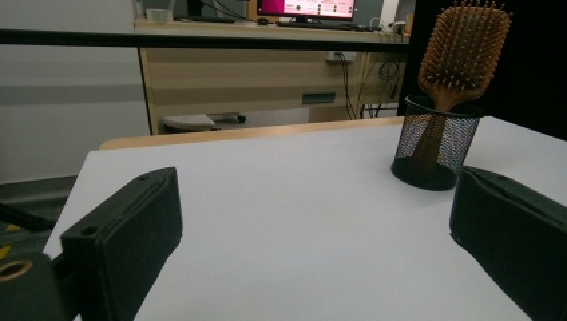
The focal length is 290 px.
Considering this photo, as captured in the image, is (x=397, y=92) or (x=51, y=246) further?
(x=397, y=92)

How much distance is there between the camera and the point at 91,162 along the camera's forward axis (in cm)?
36.6

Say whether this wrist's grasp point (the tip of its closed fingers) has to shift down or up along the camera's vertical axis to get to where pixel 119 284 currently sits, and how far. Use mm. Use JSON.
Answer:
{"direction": "down", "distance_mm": 19}

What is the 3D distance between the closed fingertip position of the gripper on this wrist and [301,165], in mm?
283

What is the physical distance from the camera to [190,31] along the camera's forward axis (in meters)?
1.26

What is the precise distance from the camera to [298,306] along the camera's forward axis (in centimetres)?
20.2

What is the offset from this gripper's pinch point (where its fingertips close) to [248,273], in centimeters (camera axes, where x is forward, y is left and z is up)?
(11.2, 3.7, -8.0)

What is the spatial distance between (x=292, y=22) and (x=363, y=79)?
553 mm

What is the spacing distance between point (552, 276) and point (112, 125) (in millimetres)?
1483

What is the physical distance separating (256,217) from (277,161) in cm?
12.8

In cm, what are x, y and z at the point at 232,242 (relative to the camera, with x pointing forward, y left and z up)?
(25.5, 4.6, -7.2)

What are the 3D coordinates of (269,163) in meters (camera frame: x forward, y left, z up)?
(0.393, 0.020, -0.004)

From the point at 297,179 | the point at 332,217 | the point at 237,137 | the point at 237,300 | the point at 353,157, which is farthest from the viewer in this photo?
the point at 237,137

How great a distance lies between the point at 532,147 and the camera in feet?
1.64

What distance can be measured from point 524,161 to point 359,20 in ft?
6.49

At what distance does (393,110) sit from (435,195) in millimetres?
1694

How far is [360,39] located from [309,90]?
0.37m

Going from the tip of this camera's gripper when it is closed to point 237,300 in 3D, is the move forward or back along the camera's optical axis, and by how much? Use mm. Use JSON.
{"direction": "forward", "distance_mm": 90}

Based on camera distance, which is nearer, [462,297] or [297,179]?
[462,297]

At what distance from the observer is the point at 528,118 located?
3.274ft

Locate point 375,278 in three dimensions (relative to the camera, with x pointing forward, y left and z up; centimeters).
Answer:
(22.8, -7.2, -9.3)

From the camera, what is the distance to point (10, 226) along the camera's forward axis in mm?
1170

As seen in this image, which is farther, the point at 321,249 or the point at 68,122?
the point at 68,122

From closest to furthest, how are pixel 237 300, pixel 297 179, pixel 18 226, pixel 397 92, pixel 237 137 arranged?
pixel 237 300, pixel 297 179, pixel 237 137, pixel 18 226, pixel 397 92

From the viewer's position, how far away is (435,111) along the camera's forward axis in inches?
12.59

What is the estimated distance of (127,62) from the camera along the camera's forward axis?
121.3cm

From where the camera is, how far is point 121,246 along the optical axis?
6.2 cm
